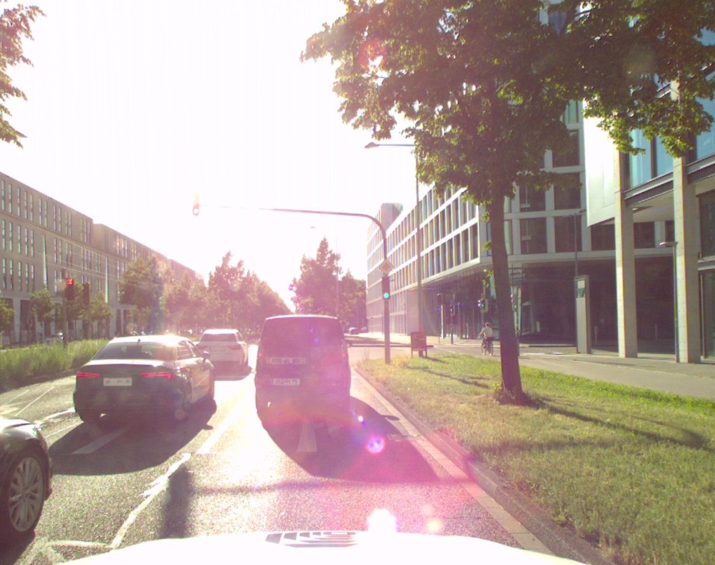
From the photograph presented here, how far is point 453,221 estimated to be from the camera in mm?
55665

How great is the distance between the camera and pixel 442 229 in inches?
2388

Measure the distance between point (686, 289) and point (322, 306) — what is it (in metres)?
46.6

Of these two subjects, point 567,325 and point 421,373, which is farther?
point 567,325

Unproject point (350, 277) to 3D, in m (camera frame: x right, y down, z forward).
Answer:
(-1.16, -0.48, 66.47)

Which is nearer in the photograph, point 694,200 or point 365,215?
point 365,215

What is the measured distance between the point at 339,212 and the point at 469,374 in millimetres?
7819

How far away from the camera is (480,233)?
47304mm

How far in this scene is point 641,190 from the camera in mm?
25680

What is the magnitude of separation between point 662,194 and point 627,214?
8.00 feet

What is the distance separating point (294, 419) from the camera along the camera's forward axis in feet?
29.5

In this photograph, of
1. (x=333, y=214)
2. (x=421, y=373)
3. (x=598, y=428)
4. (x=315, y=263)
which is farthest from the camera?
(x=315, y=263)

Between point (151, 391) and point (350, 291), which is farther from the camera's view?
point (350, 291)

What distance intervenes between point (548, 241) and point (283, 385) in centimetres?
4096

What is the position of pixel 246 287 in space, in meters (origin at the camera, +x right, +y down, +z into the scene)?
(-13.09, 0.58, 63.71)

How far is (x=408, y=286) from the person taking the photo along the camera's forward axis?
8005 centimetres

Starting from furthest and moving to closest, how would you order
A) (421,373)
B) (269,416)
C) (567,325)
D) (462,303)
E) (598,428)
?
(462,303)
(567,325)
(421,373)
(269,416)
(598,428)

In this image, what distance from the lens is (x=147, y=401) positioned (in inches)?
310

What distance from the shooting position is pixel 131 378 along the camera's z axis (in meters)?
7.97

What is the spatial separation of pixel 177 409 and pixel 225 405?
2253mm

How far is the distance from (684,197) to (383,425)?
754 inches

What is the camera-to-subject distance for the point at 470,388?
39.7 feet

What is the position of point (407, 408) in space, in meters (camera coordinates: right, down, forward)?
(0.83, 2.17, 9.60)
